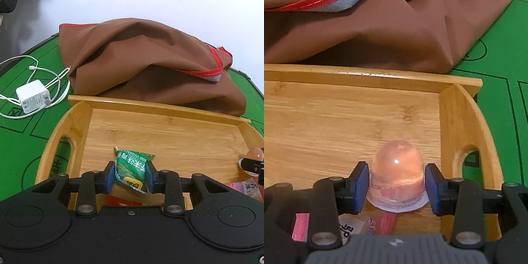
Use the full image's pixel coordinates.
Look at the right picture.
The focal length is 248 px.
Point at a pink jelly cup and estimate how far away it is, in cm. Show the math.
Location: (397, 173)
Endpoints: (390, 141), (399, 212)
Size in pixels = sqrt((399 - 390)**2 + (212 - 141)**2) = 72 px
Physical size ~ 4.2 cm
Distance from the camera = focal length * physical size / size in pixels = 248 * 4.2 / 72 = 14.5 cm
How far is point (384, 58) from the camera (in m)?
0.235
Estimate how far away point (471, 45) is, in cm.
30.7
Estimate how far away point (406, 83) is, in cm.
24.1
